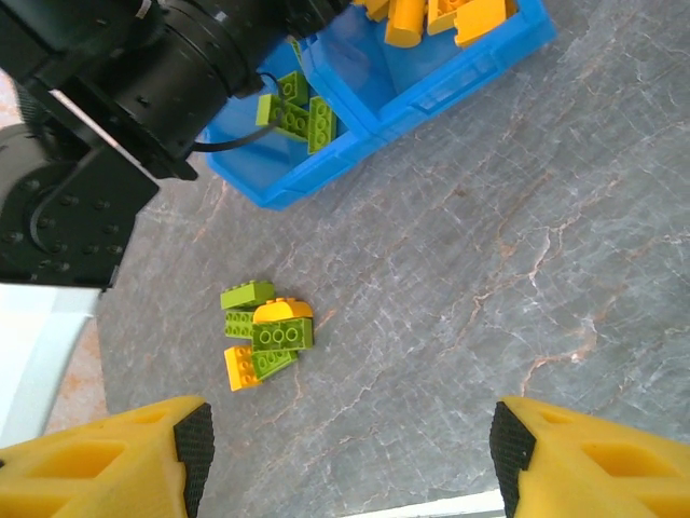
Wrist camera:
[request] Specify the displacement of the fingertips to the blue bin @ (384, 89), resolved along the gripper's left-right, up-down and forward-back axes. In cm, please. Round it. Say it as you would aloud.
[reply] Three centimetres to the right, four centimetres up and thirty-five centimetres forward.
[request] how far till the fingertips are even with the olive-green lego @ (321, 118)
In cm, please. Round it. Say it as you would aloud.
[reply] Forty-one centimetres.
[request] Right or left: which way to slide the gripper toward the green brick @ (252, 294)?
[reply] Left.
[request] Estimate how far from the lens the green brick @ (252, 294) is. In cm, please. Round it. Say it as you would aloud.
[reply] Forty-eight centimetres.
[request] gripper has to go left to reach the olive-green lego @ (321, 118)? Answer yes or no.
[reply] Yes.
